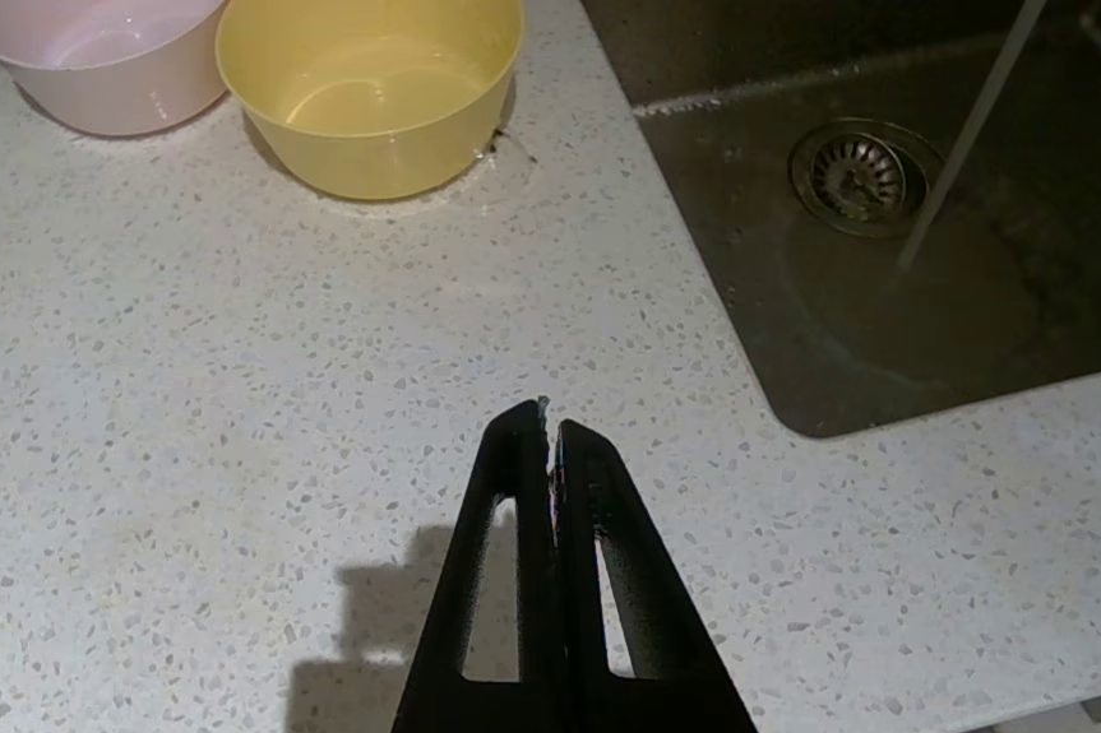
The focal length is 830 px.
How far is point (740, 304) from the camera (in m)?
0.603
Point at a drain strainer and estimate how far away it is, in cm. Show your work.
Pixel: (864, 163)
Edges: (799, 144), (921, 203)
Span in pixels = √((921 - 799)² + (203 - 144)²) = 136 px
Physical span ≈ 10.4 cm
Distance from the camera = focal length · physical span / span in pixels = 830 · 10.4 / 136 = 63.5 cm
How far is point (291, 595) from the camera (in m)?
0.282
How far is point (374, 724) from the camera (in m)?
0.261
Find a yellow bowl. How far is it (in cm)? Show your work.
Pixel: (365, 78)
Edges: (240, 99), (504, 99)
Span in pixels = 504 - 240 = 264 px
Physical span ≈ 10.8 cm
Distance from the camera = focal length · physical span / span in pixels = 830 · 10.8 / 264 = 34.0 cm
